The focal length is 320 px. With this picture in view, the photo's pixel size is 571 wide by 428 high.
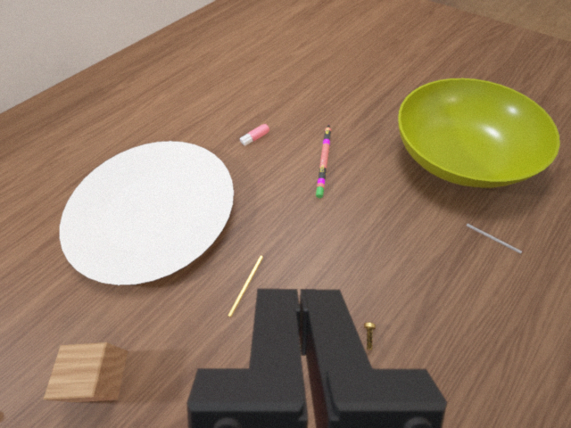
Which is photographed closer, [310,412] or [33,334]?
[310,412]

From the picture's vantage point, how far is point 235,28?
68.0cm

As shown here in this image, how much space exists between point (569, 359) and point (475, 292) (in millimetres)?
94

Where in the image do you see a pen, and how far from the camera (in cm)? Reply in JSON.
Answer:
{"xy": [323, 162], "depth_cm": 44.6}

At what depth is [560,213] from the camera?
39.1cm

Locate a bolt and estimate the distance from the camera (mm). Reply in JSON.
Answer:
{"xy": [369, 333], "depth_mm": 321}

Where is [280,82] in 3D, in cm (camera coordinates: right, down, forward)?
(-0.9, -23.3, 56.8)

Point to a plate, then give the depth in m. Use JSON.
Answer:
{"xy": [146, 212], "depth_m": 0.425}

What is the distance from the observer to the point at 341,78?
1.850 feet

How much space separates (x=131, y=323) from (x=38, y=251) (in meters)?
0.173

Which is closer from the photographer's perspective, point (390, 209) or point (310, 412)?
point (310, 412)

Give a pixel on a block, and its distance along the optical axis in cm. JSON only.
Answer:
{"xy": [86, 373], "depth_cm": 28.4}

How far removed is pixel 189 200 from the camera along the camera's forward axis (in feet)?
1.417

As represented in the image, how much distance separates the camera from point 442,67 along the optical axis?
1.846 ft

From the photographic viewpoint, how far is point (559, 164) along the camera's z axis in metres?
0.431

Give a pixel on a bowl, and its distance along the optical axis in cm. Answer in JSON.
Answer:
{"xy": [476, 132], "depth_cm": 46.6}

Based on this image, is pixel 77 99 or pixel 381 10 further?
pixel 381 10

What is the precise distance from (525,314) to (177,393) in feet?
1.179

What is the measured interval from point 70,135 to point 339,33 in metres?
0.529

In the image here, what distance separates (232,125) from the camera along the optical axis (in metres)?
0.514

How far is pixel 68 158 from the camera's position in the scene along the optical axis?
0.496 m

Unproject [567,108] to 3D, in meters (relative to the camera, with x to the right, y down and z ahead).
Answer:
(0.430, -0.161, 0.488)

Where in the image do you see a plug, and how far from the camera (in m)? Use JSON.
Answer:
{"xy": [254, 135], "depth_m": 0.482}
